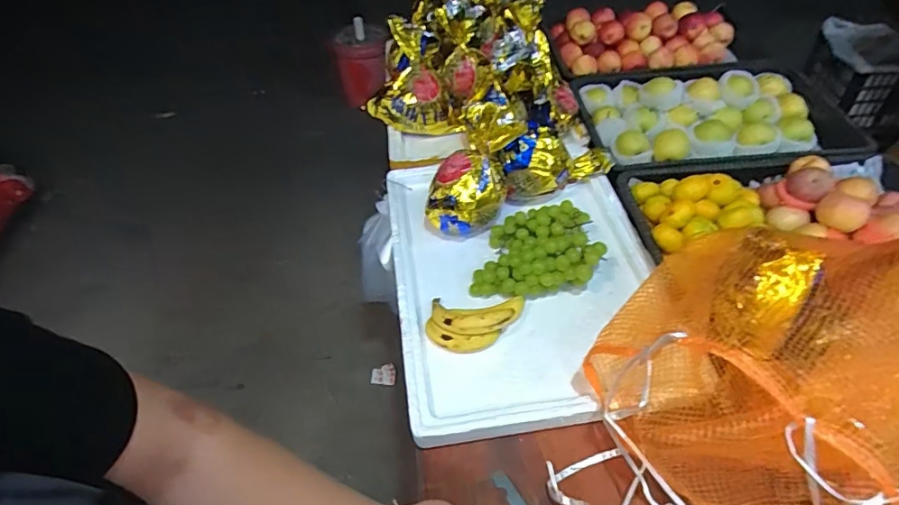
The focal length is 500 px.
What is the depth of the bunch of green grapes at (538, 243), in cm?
88.5
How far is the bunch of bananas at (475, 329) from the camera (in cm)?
80.2
